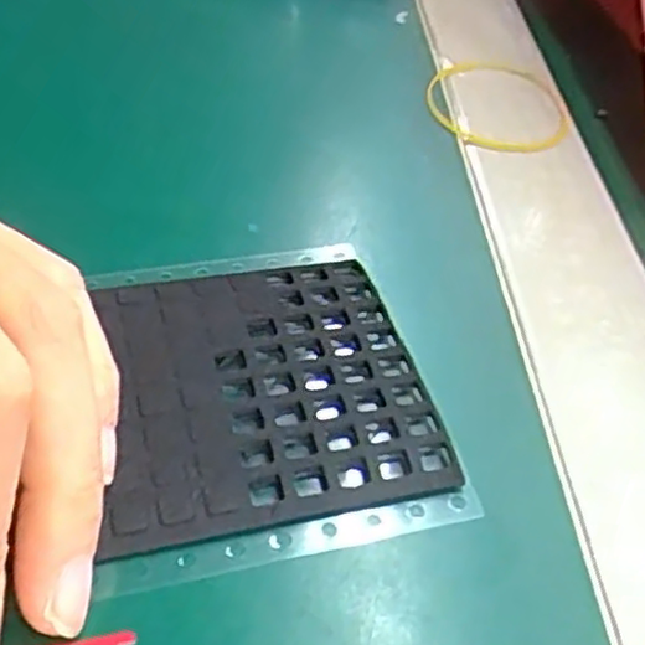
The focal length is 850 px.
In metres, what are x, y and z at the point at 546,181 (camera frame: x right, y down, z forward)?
(0.065, -0.041, 0.251)

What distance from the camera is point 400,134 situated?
0.36 m

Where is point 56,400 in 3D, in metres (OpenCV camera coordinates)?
(-0.043, 0.012, 0.135)

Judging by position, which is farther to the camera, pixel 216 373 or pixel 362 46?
pixel 362 46

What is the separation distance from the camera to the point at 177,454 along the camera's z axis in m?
0.16

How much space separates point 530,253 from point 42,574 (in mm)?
148

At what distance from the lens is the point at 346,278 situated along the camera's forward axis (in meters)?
0.21

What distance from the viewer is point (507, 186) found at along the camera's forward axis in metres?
0.25

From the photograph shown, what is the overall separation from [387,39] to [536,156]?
0.305ft

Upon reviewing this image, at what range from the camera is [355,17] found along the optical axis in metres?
0.33

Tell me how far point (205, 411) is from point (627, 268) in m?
0.12

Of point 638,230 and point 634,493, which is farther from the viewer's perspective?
point 638,230

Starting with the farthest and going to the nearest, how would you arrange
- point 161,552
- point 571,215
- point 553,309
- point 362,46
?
point 362,46 > point 571,215 > point 553,309 > point 161,552

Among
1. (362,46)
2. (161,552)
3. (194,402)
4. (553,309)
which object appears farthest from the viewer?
(362,46)

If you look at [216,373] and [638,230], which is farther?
[638,230]

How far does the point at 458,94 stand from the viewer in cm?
28.6

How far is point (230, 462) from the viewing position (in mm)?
164

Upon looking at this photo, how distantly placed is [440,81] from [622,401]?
134 millimetres

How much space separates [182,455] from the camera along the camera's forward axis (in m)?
0.16

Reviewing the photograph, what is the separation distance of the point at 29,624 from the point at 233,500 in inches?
1.64

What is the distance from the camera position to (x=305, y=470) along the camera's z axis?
0.544 feet

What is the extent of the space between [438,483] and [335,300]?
5.2 centimetres

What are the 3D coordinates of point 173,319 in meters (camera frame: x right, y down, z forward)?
(-0.033, -0.001, 0.190)
